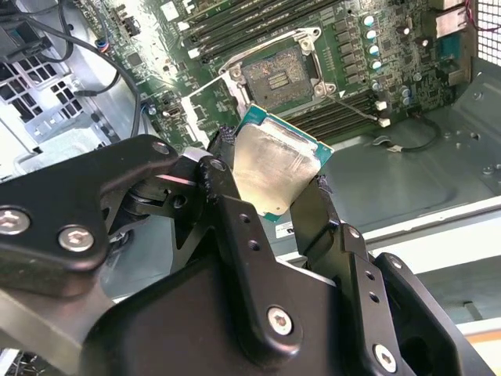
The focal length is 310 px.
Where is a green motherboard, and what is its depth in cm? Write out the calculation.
Position in the image: (311, 60)
Opposite edges: (133, 75), (465, 75)
Size in the image = 465 - 133 = 332 px
Real size ≈ 31.3 cm
Distance = focal length × real size / size in the image = 310 × 31.3 / 332 = 29.2 cm
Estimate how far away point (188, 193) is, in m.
0.108
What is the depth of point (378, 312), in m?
0.079
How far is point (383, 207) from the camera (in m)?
0.253
